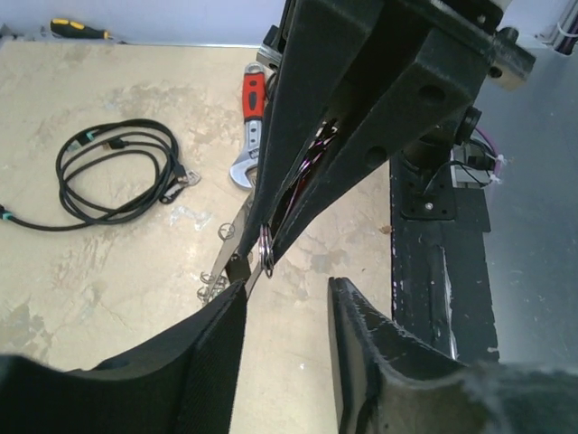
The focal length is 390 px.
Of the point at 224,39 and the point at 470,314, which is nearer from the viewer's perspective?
the point at 470,314

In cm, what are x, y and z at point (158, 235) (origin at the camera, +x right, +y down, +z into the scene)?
(-16.8, 2.4, 51.3)

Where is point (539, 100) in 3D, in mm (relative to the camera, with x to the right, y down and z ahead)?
(391, -181, 578)

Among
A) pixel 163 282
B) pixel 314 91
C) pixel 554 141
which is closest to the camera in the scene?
pixel 314 91

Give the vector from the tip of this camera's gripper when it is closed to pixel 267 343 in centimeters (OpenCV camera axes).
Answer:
(-2.4, 11.4, 28.3)

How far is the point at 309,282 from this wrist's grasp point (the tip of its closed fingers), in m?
0.321

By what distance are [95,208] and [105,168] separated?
0.073 m

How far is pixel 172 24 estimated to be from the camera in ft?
2.434

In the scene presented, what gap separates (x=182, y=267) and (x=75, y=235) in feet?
0.515

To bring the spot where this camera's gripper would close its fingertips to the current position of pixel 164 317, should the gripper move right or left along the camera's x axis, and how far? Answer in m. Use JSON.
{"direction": "left", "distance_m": 0.144}

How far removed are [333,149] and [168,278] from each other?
0.388 m

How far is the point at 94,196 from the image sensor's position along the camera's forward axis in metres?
0.551

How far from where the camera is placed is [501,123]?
0.560m

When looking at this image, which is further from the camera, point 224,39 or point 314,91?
point 224,39

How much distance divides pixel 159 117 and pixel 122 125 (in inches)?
2.19

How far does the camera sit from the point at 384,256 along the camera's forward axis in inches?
18.65

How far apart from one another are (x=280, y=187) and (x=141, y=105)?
56.4 cm

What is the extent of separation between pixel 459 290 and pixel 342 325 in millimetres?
379

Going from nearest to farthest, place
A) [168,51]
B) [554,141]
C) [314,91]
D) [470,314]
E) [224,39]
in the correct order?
[314,91] < [470,314] < [554,141] < [168,51] < [224,39]

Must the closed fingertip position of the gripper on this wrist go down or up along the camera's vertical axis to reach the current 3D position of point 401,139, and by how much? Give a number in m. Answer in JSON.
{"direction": "up", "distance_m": 0.051}

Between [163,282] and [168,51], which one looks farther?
[168,51]

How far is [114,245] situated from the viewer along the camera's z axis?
51.0cm

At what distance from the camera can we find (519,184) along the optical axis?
1.651 feet

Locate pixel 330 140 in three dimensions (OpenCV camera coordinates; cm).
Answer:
(1.6, -2.9, 14.6)

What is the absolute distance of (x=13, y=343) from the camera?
45.4cm

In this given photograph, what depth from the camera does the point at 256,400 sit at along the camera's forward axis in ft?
1.320

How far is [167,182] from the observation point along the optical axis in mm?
548
